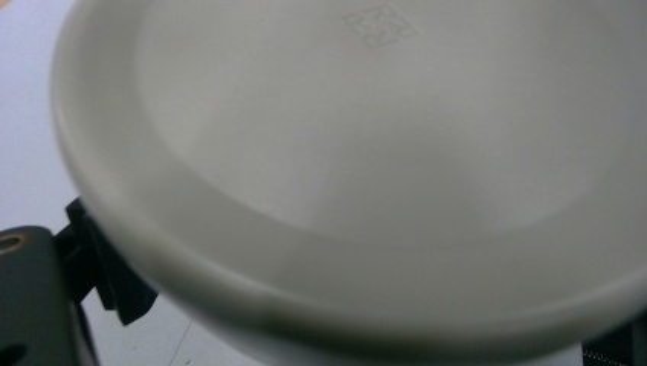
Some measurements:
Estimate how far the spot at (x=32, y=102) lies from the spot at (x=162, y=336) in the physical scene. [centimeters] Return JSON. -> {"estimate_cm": 21.3}
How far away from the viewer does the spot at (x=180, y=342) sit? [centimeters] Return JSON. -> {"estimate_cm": 17.1}
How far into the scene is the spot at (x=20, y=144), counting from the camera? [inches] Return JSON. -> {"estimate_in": 9.1}
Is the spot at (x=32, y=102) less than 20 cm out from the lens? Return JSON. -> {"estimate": false}
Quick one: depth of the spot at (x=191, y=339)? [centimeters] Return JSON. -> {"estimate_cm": 17.2}
